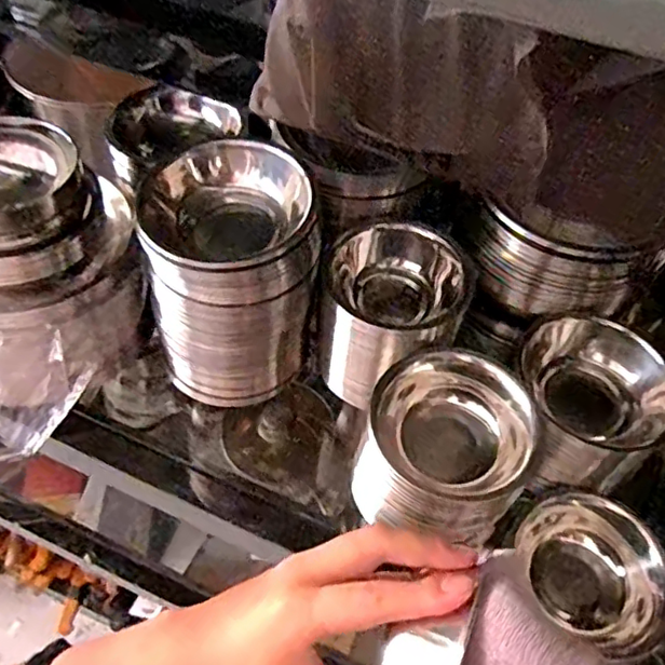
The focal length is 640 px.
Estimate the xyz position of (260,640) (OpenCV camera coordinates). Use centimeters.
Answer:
(-3.5, 15.2, 31.3)

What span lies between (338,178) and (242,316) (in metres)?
0.162

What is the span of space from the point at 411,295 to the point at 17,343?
31.9 cm

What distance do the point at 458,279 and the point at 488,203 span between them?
0.330 ft

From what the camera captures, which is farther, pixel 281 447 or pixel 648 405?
pixel 281 447

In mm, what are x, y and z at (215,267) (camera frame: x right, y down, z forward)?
(-81, -45, 441)

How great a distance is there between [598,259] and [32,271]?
0.463 metres

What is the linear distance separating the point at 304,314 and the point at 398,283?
8.9cm

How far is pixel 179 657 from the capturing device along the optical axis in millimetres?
334

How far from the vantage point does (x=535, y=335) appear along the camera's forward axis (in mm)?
525

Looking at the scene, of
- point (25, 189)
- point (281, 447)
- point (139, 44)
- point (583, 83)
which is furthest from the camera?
point (139, 44)

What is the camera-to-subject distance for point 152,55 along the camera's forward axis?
4.888 ft

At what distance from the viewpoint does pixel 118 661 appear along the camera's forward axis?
0.339 m

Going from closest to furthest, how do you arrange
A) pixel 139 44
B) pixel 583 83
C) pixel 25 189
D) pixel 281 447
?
pixel 583 83 → pixel 25 189 → pixel 281 447 → pixel 139 44

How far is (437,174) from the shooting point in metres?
0.554

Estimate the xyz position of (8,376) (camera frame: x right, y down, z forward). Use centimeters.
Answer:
(-25.1, 3.4, 49.2)

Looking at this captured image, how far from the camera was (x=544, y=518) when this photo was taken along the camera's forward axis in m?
0.490

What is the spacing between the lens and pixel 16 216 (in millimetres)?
482

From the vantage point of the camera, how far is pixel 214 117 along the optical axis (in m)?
0.637

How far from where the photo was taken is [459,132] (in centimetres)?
53.0

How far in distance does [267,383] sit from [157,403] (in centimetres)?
46.1

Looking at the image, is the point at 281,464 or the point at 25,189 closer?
the point at 25,189
